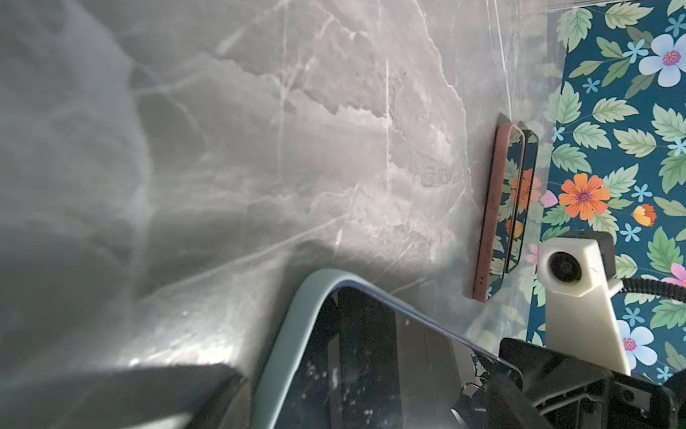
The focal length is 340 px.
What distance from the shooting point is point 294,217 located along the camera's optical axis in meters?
0.108

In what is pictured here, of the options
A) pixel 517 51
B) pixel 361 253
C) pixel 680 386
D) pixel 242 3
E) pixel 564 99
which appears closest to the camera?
pixel 242 3

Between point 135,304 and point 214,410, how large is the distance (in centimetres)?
2.9

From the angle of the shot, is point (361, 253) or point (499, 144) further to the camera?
point (499, 144)

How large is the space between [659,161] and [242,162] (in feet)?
2.566

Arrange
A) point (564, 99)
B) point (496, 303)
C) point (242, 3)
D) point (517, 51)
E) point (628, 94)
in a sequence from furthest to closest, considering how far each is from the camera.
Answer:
point (564, 99) → point (628, 94) → point (496, 303) → point (517, 51) → point (242, 3)

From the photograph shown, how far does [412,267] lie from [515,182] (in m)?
0.201

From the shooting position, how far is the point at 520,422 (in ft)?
0.256

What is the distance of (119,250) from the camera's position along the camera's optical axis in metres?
0.071

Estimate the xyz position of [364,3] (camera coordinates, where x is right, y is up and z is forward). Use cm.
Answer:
(0.8, 7.0, 11.8)

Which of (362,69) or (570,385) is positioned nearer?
(362,69)

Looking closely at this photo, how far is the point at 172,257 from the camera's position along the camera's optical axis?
8.0 centimetres

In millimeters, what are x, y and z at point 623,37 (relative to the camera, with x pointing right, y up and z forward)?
(534, 315, 593)

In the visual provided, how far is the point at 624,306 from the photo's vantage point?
0.628 m

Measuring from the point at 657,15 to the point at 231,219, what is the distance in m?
0.834

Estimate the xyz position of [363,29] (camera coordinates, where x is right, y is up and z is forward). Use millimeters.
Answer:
(8, 62, 120)

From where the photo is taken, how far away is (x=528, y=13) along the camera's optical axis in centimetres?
32.2

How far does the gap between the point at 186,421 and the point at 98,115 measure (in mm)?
69

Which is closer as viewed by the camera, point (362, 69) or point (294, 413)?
point (294, 413)

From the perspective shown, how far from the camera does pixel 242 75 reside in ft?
0.281

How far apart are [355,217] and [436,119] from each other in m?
0.083

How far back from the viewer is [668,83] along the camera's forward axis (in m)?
0.558

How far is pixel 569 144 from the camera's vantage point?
0.661 metres
